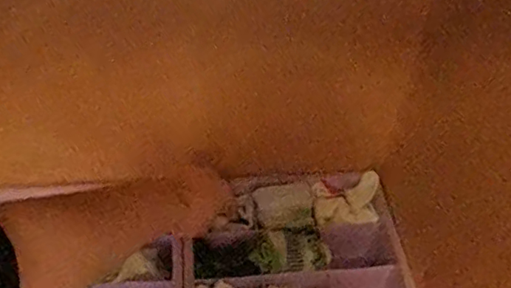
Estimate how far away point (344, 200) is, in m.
0.61
